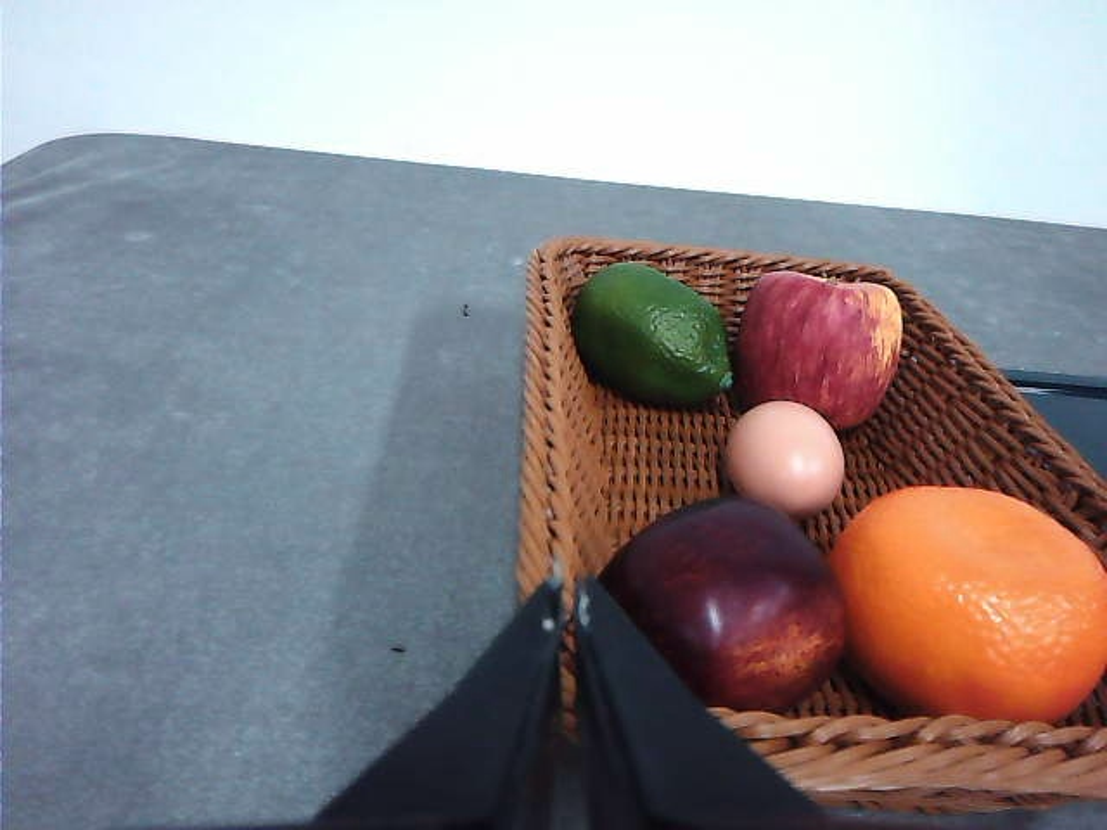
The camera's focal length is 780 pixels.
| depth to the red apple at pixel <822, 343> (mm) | 331 |
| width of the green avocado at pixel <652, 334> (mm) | 58 |
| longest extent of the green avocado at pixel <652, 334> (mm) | 82 |
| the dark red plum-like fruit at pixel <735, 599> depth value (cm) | 20 |
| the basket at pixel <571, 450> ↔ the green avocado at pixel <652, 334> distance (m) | 0.11 |
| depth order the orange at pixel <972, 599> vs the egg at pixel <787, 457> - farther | egg |
